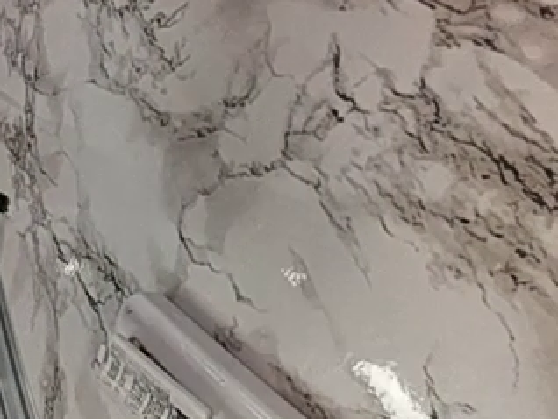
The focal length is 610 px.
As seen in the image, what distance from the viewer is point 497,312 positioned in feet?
0.491

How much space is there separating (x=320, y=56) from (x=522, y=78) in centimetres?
7.9

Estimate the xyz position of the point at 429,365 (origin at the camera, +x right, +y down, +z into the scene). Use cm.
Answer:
(4.2, 4.3, 16.0)

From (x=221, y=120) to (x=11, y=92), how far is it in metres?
0.274

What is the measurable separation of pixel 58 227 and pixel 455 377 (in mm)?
248

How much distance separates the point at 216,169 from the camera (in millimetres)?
240

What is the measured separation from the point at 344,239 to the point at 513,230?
0.184 feet

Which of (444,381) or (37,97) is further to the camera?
(37,97)

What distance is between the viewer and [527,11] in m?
0.158

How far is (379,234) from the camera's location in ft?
0.593

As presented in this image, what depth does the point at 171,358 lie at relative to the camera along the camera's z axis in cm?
20.4

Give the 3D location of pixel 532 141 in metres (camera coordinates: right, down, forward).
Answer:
(0.068, -0.018, 0.151)

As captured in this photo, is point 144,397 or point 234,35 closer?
point 144,397

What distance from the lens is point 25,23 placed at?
17.76 inches

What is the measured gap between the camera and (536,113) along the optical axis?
0.498ft

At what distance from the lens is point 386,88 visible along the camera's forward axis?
0.188 m

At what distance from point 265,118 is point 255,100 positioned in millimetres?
12

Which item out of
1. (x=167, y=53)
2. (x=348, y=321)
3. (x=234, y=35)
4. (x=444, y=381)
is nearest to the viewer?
(x=444, y=381)

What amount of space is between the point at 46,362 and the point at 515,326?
0.256 meters

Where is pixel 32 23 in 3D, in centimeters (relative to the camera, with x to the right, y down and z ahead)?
(-19.5, -14.8, 43.9)

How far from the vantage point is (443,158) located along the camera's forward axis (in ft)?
0.559

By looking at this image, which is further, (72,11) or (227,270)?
(72,11)

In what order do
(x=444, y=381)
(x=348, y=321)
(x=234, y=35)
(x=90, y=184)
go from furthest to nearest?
(x=90, y=184) → (x=234, y=35) → (x=348, y=321) → (x=444, y=381)
